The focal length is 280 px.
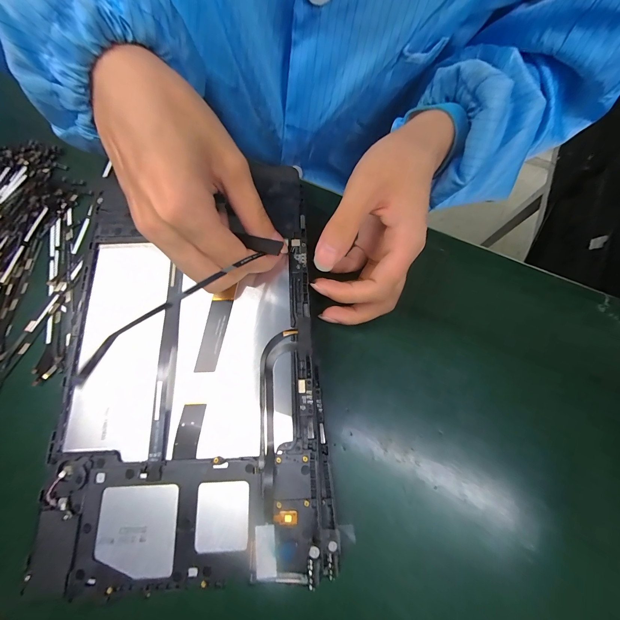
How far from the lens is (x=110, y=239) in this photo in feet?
0.63

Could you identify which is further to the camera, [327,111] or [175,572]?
[327,111]

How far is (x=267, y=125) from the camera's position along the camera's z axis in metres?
0.24

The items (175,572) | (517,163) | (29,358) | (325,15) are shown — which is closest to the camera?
(175,572)

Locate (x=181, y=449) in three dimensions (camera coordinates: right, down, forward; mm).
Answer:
(-72, 79, 158)

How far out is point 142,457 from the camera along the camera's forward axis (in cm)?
15.8

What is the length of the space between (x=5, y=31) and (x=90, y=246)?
0.11m

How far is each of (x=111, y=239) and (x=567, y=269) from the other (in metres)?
0.50

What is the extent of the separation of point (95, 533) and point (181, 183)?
184 millimetres

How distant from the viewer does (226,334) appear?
0.18 meters

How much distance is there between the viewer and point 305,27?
192 millimetres

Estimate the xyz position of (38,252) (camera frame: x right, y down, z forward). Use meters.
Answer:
(-0.222, -0.047, 0.228)

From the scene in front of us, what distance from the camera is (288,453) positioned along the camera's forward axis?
156mm

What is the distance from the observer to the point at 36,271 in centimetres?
22.2

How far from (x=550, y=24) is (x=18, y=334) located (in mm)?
452

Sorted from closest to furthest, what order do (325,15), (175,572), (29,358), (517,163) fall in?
1. (175,572)
2. (325,15)
3. (29,358)
4. (517,163)

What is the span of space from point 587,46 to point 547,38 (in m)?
0.03

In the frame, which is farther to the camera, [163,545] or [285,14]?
[285,14]

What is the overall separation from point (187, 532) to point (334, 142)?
1.071 ft

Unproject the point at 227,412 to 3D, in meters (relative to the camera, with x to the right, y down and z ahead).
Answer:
(-0.048, 0.060, 0.164)

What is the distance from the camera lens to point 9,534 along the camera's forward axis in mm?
198

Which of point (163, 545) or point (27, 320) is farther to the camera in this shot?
point (27, 320)

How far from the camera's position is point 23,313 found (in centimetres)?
21.3
